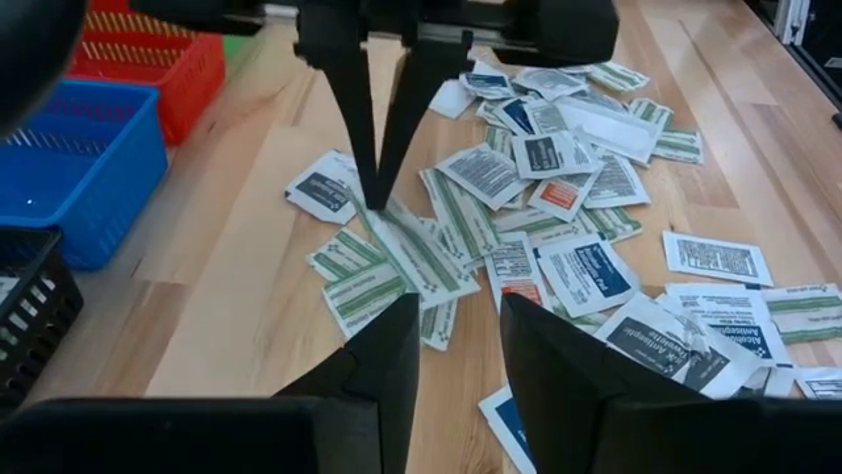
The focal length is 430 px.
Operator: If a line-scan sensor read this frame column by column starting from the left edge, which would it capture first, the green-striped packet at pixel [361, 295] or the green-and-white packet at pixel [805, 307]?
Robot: the green-striped packet
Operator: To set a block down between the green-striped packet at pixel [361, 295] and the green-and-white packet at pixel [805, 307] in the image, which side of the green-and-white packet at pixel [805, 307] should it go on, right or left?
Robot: left
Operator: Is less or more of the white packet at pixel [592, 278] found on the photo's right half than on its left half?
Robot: more
